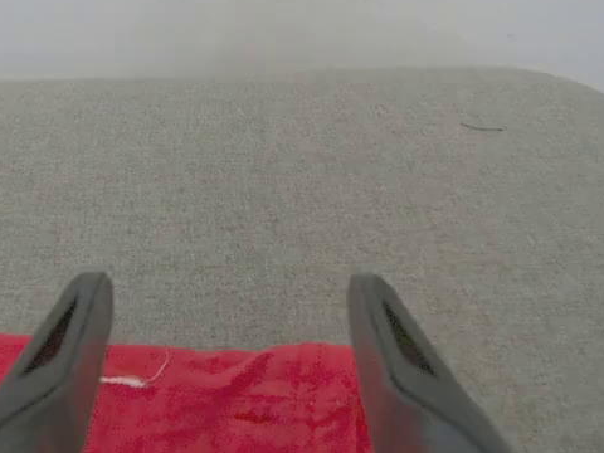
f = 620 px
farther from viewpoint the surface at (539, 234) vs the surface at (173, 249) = The surface at (539, 234).
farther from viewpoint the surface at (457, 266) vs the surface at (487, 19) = The surface at (487, 19).
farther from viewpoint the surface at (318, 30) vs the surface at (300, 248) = The surface at (318, 30).
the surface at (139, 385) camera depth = 18.5cm.
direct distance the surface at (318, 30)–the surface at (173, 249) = 29.4cm.
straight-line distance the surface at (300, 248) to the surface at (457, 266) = 6.1cm.
